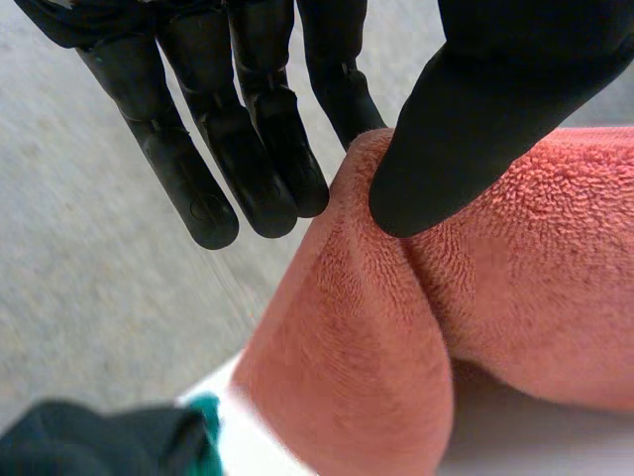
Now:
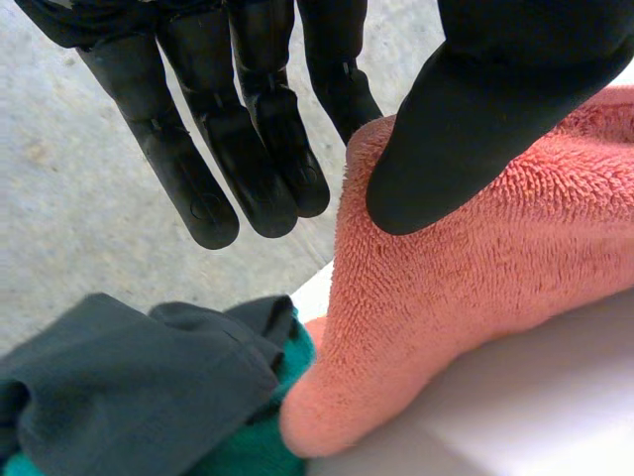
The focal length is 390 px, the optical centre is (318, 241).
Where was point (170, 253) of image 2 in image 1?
[84, 313]
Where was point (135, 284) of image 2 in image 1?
[34, 348]
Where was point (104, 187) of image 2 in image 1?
[13, 233]
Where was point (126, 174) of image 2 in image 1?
[43, 220]
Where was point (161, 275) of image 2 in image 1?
[70, 338]
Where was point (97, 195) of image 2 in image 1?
[2, 242]
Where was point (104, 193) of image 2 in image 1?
[12, 240]
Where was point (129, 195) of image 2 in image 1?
[43, 245]
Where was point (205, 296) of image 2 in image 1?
[120, 364]
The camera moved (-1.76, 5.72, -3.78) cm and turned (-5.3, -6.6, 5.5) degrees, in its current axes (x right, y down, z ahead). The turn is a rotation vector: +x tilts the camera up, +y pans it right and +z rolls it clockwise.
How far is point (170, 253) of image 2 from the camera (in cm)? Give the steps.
Same point in image 1: (84, 313)
Lens distortion: small
With the camera's turn undone = (84, 313) rotated by (5.3, 6.6, -5.5) degrees = (150, 292)
Disparity in y = 292 - 253 = 39 px
Pixels from centre = 292 - 241 = 51 px
Depth = (focal length * move down - pixels from centre * move ahead) / disparity = (390 * 5.72 - 51 * (-3.78)) / 39 = (2230.8 - (-192.78)) / 39 = 2423.58 / 39 = 62.1 cm
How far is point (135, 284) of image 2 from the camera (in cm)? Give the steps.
Same point in image 1: (34, 348)
Lens distortion: small
With the camera's turn undone = (34, 348) rotated by (5.3, 6.6, -5.5) degrees = (111, 326)
Disparity in y = 326 - 284 = 42 px
Pixels from centre = 326 - 241 = 85 px
Depth = (focal length * move down - pixels from centre * move ahead) / disparity = (390 * 5.72 - 85 * (-3.78)) / 42 = (2230.8 - (-321.3)) / 42 = 2552.1 / 42 = 60.8 cm
